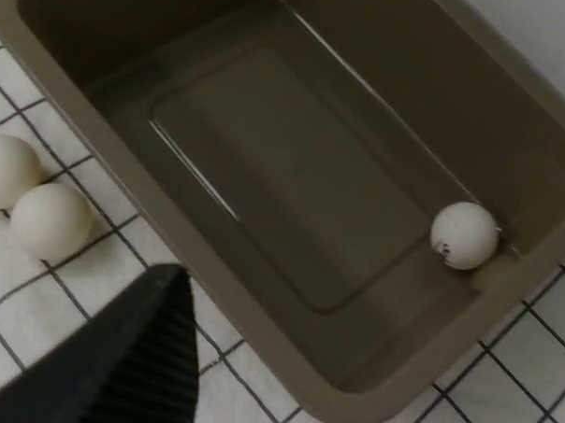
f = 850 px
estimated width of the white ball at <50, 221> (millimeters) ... 40
